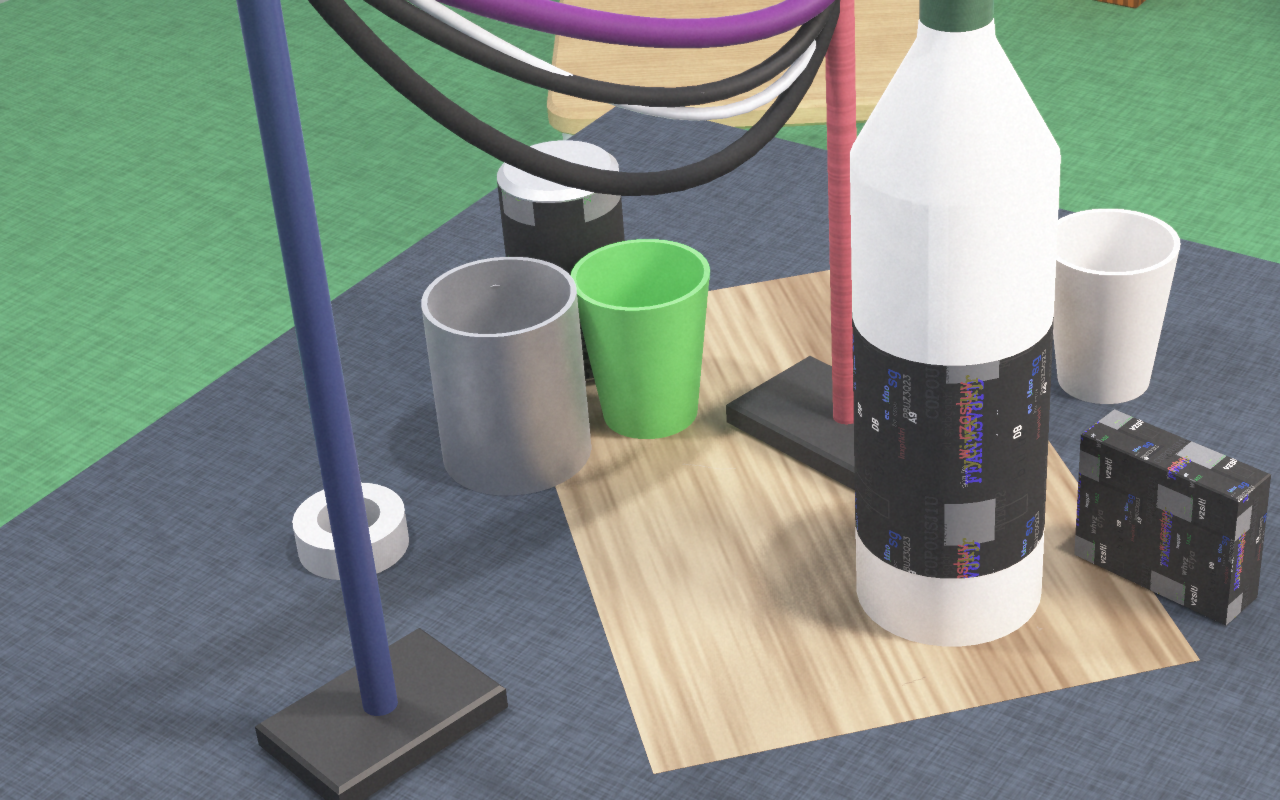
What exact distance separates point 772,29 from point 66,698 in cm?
45.1

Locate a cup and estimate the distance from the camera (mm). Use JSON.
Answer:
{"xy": [1110, 305], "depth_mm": 1138}

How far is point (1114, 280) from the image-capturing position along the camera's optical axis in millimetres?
1127

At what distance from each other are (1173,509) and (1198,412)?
0.17 m

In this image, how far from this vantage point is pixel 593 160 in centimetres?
118.9

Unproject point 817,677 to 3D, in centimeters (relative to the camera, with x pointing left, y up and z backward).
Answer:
(-8.1, -12.7, -101.2)

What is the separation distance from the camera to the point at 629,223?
54.36 inches

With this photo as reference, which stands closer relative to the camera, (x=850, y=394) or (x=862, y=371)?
(x=862, y=371)

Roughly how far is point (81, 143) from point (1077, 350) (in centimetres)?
253.9

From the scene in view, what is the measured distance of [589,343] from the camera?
115.9cm

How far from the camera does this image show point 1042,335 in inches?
37.47

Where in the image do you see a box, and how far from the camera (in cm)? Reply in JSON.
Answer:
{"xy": [1171, 515], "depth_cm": 101.6}

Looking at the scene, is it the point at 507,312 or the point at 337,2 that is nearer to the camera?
the point at 337,2

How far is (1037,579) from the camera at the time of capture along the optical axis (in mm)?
1032

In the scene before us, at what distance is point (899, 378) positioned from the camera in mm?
953

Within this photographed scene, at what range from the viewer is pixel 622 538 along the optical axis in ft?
3.64

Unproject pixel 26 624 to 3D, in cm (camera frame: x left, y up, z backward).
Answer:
(30.1, -11.0, -108.4)

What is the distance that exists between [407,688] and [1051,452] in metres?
0.36

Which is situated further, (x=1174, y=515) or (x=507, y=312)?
(x=507, y=312)
